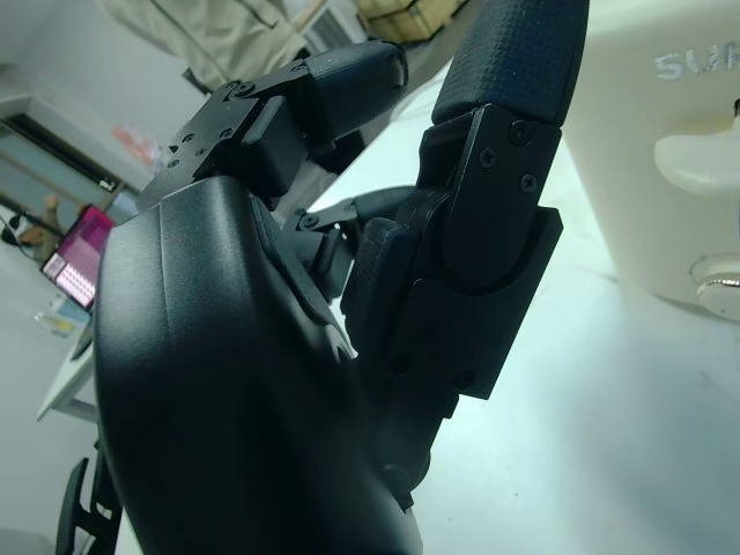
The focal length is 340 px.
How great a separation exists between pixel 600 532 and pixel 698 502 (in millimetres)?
36

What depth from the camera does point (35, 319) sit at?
5.323 feet

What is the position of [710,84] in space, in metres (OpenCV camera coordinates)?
(0.072, -0.038, 0.068)

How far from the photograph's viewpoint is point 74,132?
242.2 centimetres

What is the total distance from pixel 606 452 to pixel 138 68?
3035 millimetres

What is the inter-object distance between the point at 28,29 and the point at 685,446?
135.06 inches

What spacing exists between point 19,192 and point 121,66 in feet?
3.516

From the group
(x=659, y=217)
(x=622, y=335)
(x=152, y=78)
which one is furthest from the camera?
(x=152, y=78)

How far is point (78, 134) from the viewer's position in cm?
243.0

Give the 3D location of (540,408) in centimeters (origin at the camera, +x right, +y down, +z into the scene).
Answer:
(8.9, 7.0, 17.0)

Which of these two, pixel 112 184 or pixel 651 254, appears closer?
pixel 651 254

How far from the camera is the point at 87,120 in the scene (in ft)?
7.868

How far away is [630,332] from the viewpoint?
0.160 meters

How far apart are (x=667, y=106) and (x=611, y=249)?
93 millimetres

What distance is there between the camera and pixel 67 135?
95.60 inches

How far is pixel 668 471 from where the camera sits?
5.00 inches

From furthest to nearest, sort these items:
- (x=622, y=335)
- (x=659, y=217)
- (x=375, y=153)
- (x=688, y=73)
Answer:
1. (x=375, y=153)
2. (x=622, y=335)
3. (x=659, y=217)
4. (x=688, y=73)

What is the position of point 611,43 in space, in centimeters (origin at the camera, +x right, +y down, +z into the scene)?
(5.7, -5.1, 7.6)

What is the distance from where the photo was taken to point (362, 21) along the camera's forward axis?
228.2 cm

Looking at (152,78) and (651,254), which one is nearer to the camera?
(651,254)

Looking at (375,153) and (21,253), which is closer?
(375,153)

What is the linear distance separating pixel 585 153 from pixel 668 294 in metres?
0.085

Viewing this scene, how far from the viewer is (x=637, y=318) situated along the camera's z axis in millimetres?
161
